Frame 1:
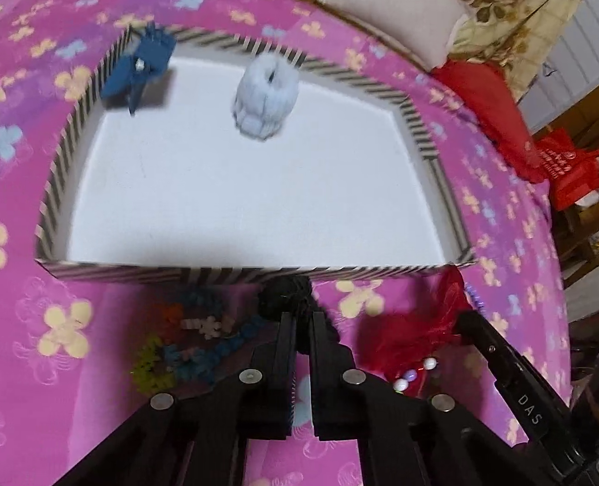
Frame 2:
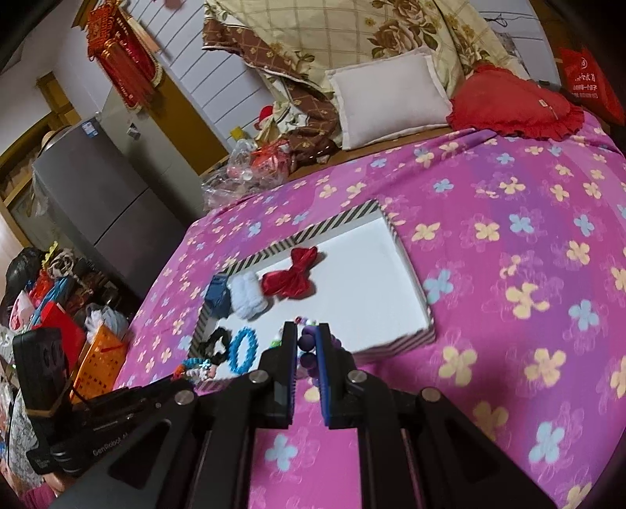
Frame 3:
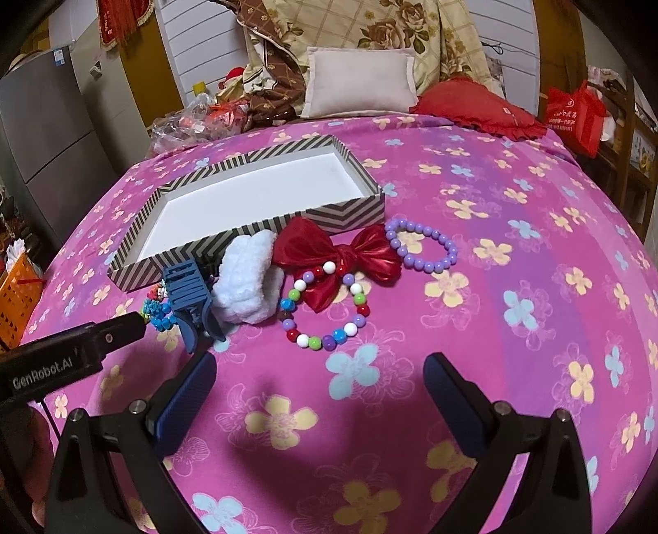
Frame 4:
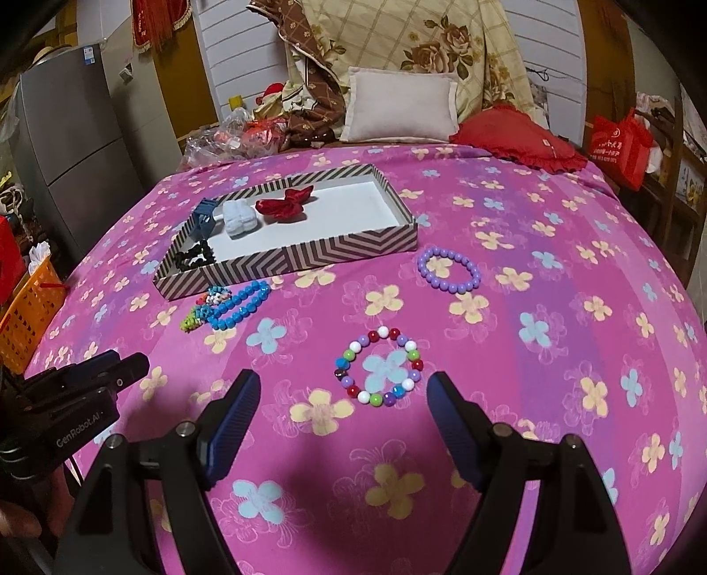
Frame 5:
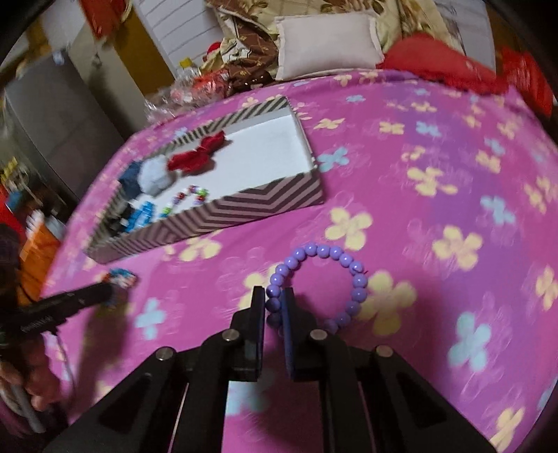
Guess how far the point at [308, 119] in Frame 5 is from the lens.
284 mm
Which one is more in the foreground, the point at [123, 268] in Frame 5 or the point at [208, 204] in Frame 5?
the point at [208, 204] in Frame 5
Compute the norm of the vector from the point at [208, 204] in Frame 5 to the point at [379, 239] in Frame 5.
136 mm
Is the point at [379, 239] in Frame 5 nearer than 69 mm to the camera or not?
no
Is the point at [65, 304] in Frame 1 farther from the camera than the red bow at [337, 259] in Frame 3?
no
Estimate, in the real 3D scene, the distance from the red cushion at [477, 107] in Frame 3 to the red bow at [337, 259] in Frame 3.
642 mm
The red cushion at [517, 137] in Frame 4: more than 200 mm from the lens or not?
yes
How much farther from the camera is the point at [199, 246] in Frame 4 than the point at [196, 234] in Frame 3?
67 mm
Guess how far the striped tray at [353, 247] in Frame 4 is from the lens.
286 mm
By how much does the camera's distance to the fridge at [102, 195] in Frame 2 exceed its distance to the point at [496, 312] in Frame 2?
815 mm
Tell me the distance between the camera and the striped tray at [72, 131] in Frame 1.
124 mm
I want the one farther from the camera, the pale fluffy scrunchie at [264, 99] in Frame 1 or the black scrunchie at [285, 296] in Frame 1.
the pale fluffy scrunchie
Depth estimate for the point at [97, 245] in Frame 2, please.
954 mm
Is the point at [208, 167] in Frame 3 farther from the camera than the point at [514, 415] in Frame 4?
yes
